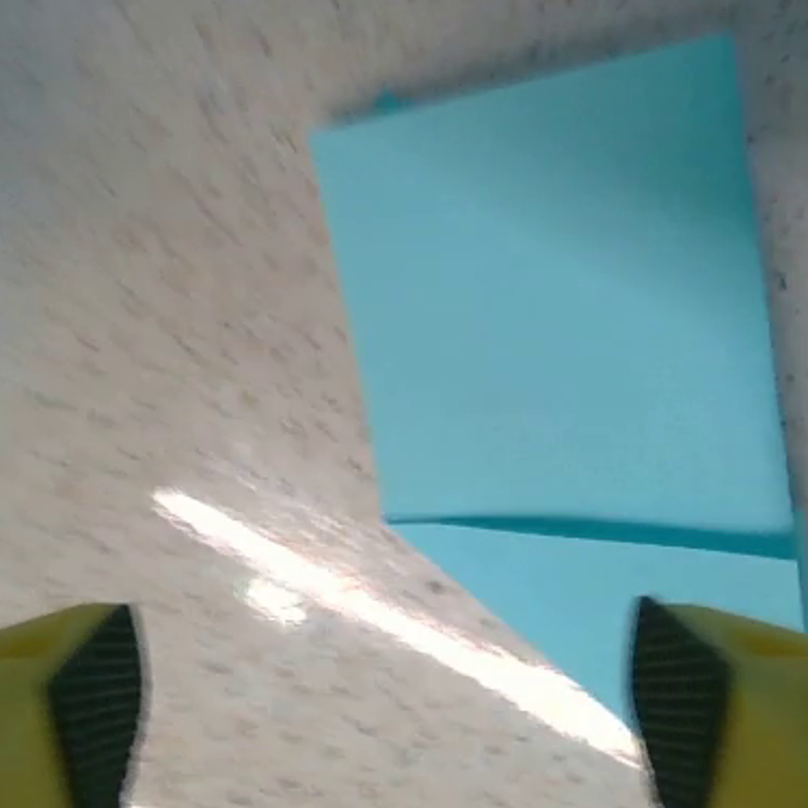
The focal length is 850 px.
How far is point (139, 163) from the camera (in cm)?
22.7
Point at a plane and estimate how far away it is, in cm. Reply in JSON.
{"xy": [556, 322], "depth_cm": 20.0}
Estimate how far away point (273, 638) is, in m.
0.23
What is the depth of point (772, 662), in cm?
7.4
